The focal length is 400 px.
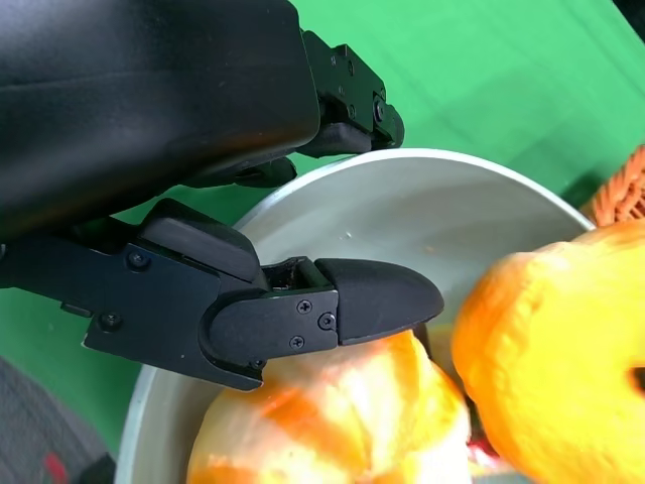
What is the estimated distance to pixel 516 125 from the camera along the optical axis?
307mm

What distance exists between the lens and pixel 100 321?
0.225ft

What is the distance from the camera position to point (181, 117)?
5.3 cm

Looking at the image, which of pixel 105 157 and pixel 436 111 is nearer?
pixel 105 157

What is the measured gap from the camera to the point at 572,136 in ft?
1.07

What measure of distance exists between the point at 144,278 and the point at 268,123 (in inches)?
1.38

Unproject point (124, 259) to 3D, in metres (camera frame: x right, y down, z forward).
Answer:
(-0.036, 0.003, 0.068)

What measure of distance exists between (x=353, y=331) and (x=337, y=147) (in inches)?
2.09

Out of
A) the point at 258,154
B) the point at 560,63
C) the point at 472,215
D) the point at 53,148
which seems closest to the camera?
the point at 53,148

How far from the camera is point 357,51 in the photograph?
26.9 centimetres

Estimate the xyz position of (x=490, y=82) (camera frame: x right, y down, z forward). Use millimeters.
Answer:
(127, -126, 308)

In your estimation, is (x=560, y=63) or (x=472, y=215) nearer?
(x=472, y=215)

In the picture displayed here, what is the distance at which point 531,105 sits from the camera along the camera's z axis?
12.55 inches

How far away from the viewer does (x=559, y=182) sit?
30.8cm

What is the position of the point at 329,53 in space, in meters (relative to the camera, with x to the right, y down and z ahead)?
(0.000, -0.047, 0.097)

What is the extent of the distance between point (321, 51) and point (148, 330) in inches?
2.86

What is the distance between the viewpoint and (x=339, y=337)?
3.46 inches

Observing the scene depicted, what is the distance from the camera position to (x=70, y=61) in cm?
4.5

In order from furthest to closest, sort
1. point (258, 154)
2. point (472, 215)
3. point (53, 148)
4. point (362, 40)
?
point (362, 40) > point (472, 215) > point (258, 154) > point (53, 148)

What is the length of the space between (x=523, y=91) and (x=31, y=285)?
1.163ft

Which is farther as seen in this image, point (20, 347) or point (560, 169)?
point (560, 169)
